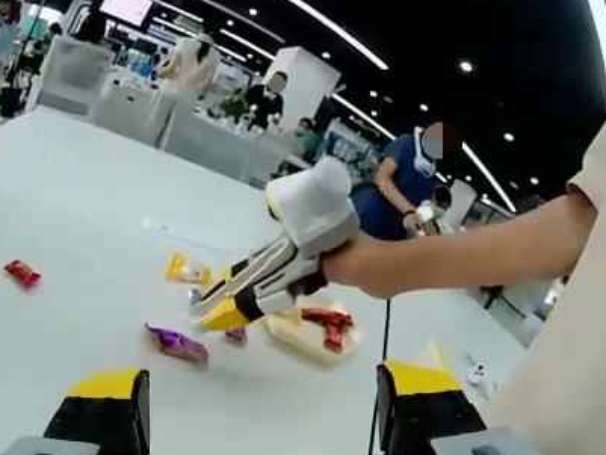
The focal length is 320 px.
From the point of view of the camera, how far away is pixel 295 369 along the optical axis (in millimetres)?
429

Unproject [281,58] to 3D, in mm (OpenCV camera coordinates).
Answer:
(-305, -3061, 5241)

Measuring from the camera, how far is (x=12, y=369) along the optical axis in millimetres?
175

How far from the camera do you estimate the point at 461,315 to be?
1262 mm

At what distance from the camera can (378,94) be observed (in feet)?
17.702

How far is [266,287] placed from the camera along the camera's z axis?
303 mm

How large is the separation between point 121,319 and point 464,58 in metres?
4.239

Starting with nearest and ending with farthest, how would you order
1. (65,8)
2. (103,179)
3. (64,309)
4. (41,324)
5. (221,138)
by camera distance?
(41,324), (64,309), (103,179), (221,138), (65,8)

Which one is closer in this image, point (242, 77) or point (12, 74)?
point (12, 74)

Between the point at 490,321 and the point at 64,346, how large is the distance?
187.5cm

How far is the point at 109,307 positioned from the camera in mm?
329

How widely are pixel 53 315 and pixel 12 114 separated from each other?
348.9cm

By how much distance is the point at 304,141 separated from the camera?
428.2cm

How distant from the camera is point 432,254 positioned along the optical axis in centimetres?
29.0

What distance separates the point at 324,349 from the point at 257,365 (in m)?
0.125

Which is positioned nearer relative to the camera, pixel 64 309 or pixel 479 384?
pixel 64 309

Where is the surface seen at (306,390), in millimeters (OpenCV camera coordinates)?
(10, 222, 399)

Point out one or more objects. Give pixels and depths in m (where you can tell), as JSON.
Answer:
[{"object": "purple packet", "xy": [177, 342], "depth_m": 0.328}, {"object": "red packet", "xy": [331, 324], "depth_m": 0.568}, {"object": "shallow clear container", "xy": [295, 336]}]
